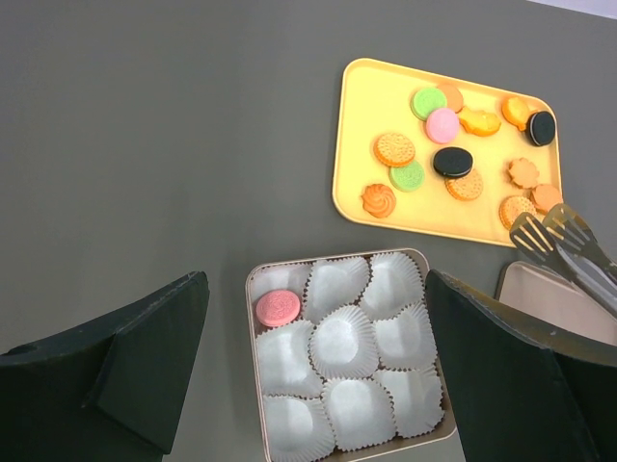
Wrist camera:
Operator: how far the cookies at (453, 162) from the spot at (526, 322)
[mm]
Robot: 394
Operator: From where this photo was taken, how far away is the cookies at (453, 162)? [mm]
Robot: 452
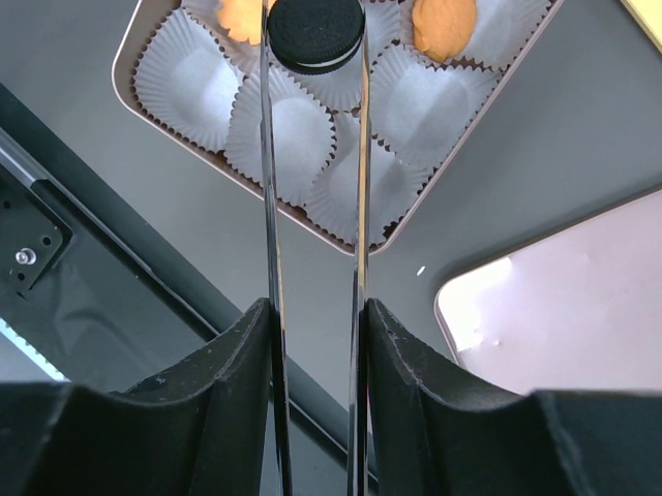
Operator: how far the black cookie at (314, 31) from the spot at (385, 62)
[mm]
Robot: 56
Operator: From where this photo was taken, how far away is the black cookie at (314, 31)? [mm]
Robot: 189
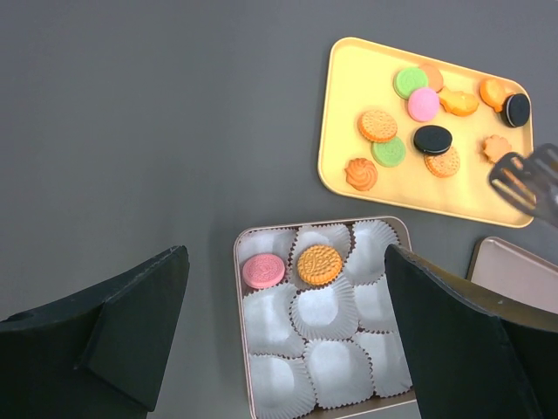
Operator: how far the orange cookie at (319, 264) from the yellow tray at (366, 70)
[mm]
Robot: 272
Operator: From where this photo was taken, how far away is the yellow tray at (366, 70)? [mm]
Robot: 456
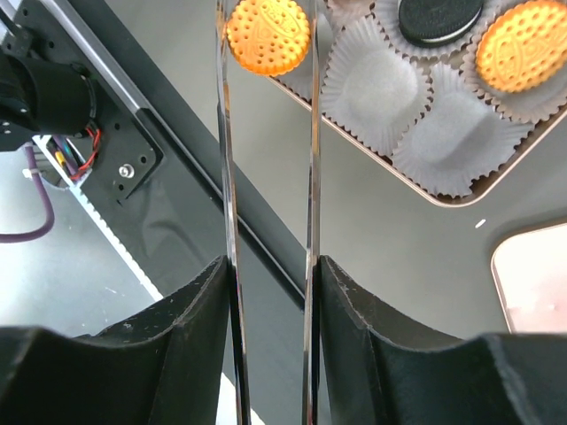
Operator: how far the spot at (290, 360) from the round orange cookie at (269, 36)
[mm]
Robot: 271
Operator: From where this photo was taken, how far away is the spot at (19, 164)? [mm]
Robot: 393
